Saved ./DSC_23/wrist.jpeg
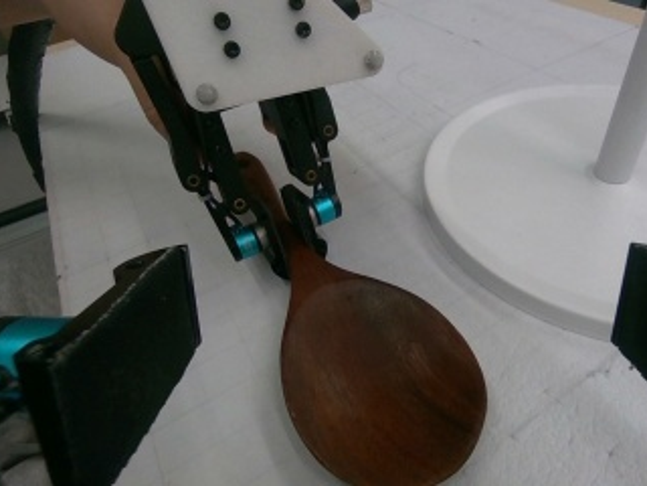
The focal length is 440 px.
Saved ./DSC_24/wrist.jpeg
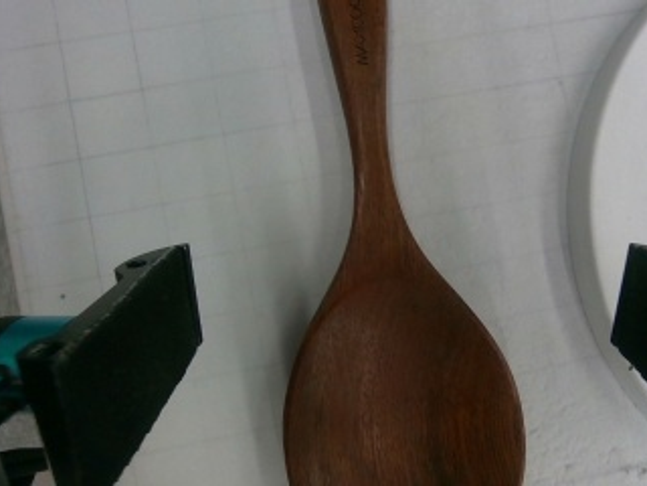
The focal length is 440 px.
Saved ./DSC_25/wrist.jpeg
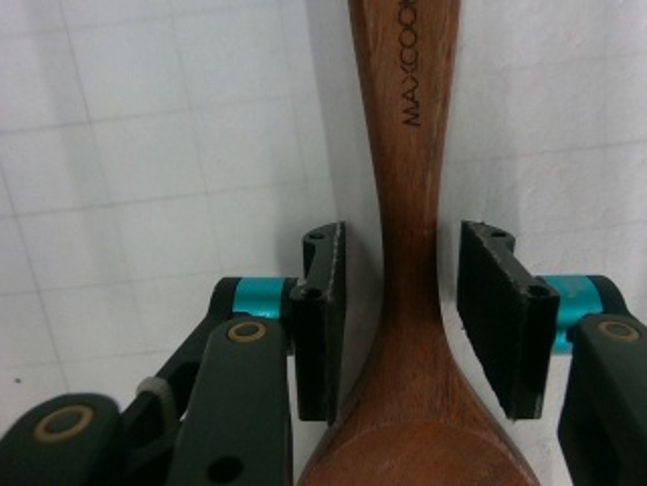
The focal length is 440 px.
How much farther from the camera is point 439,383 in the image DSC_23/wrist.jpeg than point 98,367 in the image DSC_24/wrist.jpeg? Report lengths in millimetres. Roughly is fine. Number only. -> 96
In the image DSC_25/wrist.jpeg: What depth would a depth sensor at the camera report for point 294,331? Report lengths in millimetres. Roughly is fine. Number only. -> 70
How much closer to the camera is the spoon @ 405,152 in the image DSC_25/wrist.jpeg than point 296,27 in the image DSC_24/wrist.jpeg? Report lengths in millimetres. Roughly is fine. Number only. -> 70
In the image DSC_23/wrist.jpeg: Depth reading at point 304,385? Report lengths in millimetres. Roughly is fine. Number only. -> 169
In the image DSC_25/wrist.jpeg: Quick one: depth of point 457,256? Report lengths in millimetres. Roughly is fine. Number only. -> 102
